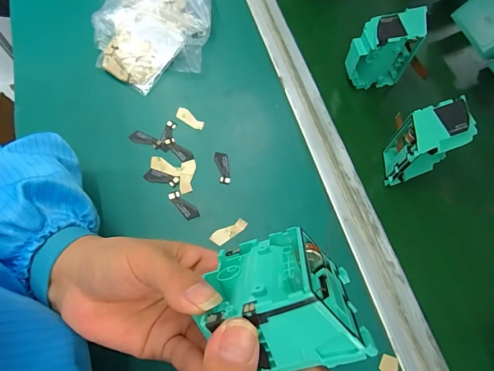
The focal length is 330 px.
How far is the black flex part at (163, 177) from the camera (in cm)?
34.1
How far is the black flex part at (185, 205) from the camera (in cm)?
33.1
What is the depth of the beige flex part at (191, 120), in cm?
36.8
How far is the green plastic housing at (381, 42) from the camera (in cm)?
36.3
